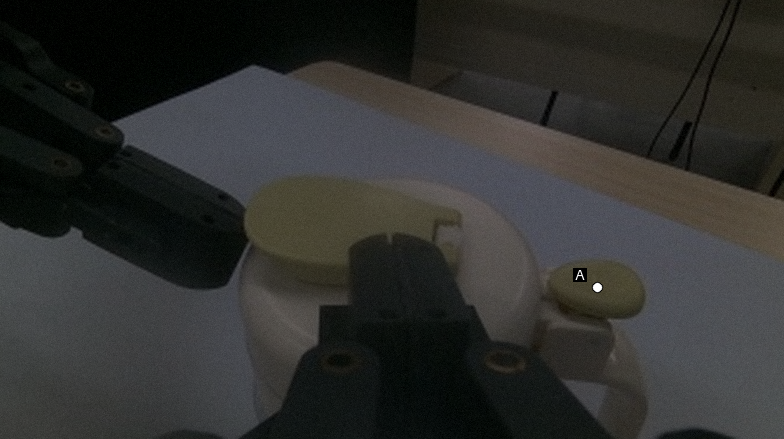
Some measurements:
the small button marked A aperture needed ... 2.2 centimetres
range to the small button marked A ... 12.1 centimetres
